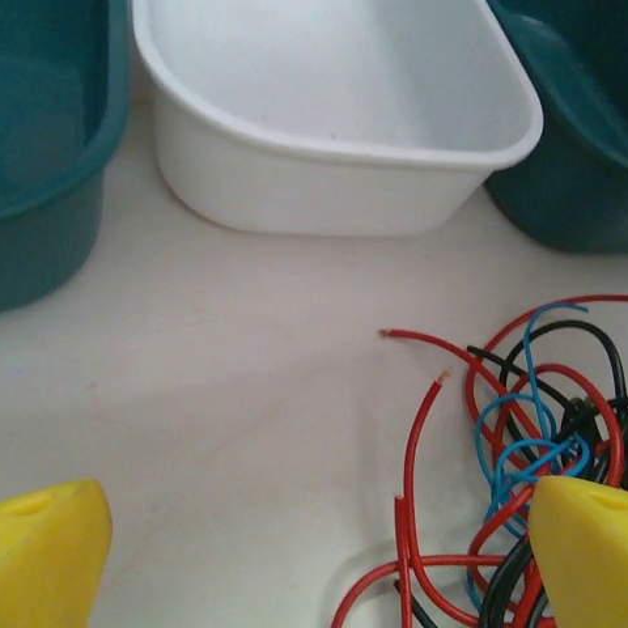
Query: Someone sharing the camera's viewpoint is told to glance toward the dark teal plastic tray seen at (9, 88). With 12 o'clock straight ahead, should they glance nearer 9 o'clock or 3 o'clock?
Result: 9 o'clock
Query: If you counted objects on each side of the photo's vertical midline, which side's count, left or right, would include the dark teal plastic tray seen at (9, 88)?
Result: Left
